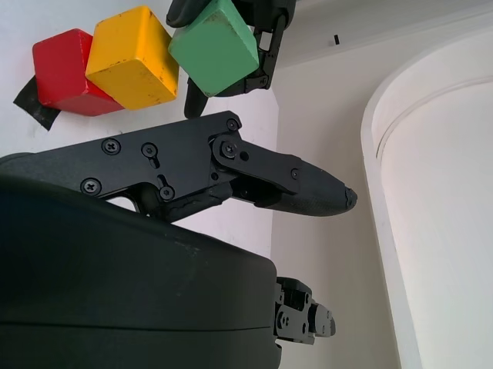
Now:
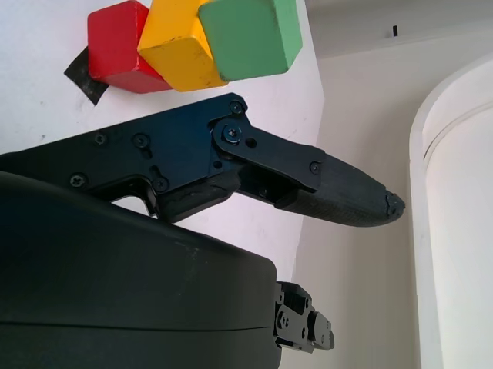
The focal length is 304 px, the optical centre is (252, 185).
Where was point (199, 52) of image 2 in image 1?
[144, 72]
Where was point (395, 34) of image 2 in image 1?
[337, 43]
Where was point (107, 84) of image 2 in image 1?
[58, 109]
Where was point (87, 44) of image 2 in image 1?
[34, 74]
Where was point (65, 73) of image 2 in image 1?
[14, 102]
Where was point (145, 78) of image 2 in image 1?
[96, 101]
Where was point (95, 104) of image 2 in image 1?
[48, 129]
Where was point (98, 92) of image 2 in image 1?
[50, 118]
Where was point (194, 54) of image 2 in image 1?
[140, 74]
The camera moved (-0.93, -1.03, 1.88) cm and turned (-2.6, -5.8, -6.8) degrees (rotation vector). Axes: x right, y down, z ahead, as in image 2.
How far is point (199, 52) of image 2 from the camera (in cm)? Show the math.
Match in image 1: (144, 72)
Lens distortion: small
Corrected for the turn = (144, 72) rotated by (2.6, 5.8, 6.8) degrees = (190, 49)
Shift in x = 190 - 199 = -9 px, too small to triangulate
Depth: about 19.2 cm
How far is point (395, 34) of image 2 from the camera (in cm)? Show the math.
Match in image 1: (337, 43)
Lens distortion: small
Corrected for the turn = (337, 43) rotated by (2.6, 5.8, 6.8) degrees = (392, 34)
Shift in x = 392 - 395 = -3 px, too small to triangulate
Depth: about 146.3 cm
